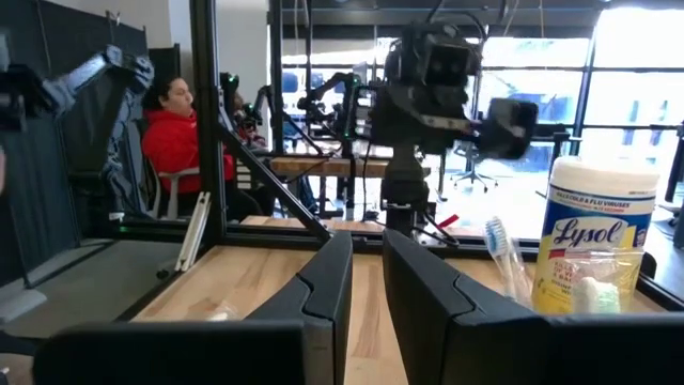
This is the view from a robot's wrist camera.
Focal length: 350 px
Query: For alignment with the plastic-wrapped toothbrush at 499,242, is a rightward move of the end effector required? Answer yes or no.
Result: yes
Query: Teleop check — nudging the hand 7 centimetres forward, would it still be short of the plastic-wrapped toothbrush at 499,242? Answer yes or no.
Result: yes
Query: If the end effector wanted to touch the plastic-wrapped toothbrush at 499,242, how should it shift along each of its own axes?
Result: right by 11.3 centimetres, down by 7.7 centimetres and forward by 14.1 centimetres
